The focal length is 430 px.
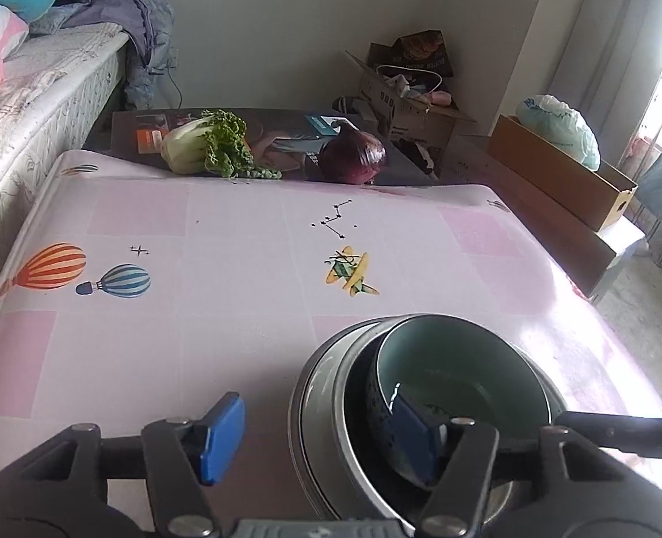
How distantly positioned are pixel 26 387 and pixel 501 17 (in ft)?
5.764

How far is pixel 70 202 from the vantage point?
0.398 meters

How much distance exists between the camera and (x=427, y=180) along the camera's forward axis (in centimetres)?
74.9

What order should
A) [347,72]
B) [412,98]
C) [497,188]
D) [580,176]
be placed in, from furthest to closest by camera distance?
1. [347,72]
2. [412,98]
3. [497,188]
4. [580,176]

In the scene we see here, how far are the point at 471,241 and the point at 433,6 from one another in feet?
5.357

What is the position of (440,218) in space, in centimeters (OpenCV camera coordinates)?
(13.9, -6.6, 53.4)

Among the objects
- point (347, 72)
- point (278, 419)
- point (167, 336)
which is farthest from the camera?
point (347, 72)

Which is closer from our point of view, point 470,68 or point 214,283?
point 214,283

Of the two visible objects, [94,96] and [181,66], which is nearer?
[94,96]

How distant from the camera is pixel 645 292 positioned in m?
1.680

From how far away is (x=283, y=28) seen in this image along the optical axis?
159.8cm

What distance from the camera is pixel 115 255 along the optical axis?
0.349 metres

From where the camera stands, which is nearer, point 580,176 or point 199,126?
point 199,126

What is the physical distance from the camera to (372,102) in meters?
1.748

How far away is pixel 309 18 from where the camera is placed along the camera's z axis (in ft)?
5.222

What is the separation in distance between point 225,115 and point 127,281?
1.085 feet

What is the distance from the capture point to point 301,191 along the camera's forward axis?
1.645 ft

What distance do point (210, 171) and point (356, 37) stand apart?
4.872 ft

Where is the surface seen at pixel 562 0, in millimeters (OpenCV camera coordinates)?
(845, -999, 1175)

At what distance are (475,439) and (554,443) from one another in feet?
0.061

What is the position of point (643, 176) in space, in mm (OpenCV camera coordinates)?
(1881, -593, 2049)

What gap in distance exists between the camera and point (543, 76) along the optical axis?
4.540ft

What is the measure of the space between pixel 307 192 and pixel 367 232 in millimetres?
93
